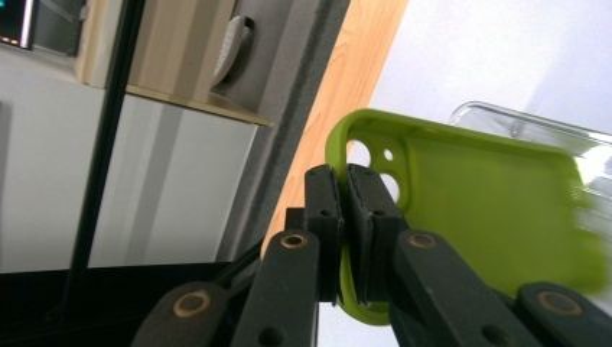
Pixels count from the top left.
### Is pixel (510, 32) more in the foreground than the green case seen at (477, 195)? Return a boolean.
false

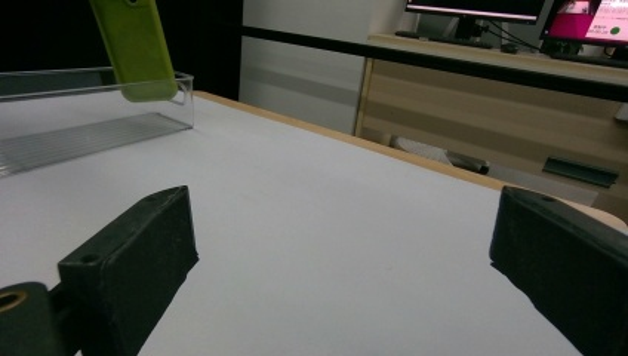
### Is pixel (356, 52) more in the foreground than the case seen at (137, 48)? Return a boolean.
false

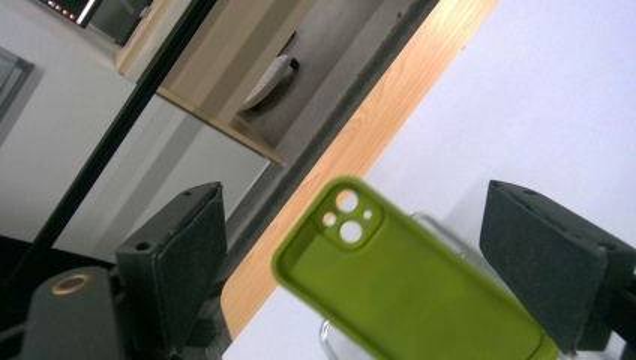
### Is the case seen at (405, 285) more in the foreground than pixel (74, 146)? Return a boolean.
true

